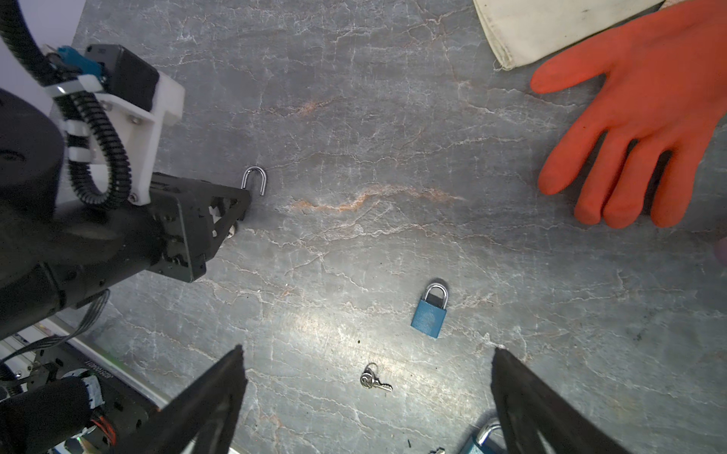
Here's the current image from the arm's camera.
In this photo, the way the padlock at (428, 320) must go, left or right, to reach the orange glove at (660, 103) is right.
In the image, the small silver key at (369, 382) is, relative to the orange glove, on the left.
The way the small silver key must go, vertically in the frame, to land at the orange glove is up.
